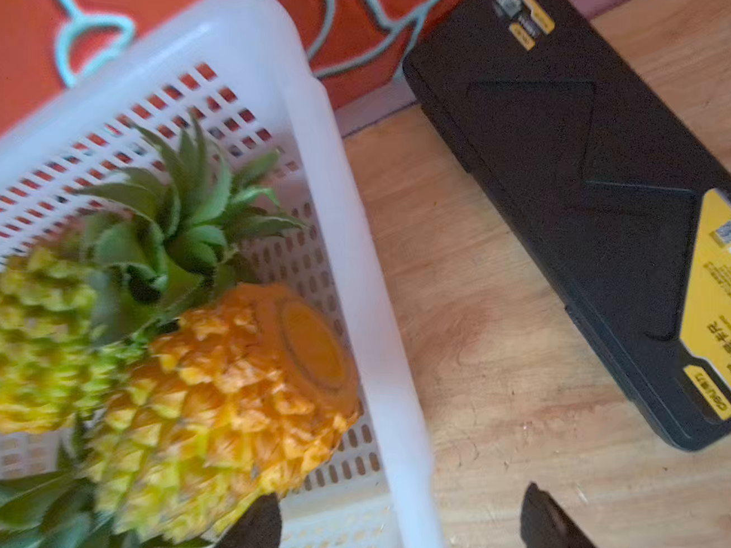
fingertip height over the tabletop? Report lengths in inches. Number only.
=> 5.0
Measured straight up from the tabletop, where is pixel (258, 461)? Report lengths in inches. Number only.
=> 3.4
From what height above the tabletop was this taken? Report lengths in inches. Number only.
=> 8.8
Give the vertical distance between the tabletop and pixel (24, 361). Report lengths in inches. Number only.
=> 3.5
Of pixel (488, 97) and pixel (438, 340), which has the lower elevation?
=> pixel (438, 340)
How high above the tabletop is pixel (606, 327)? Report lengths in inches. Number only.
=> 0.9
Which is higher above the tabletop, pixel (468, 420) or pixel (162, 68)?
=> pixel (162, 68)
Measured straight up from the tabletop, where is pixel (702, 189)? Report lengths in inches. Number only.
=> 1.0
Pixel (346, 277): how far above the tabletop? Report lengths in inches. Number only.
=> 4.0
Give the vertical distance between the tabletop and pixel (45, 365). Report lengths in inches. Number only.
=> 3.4
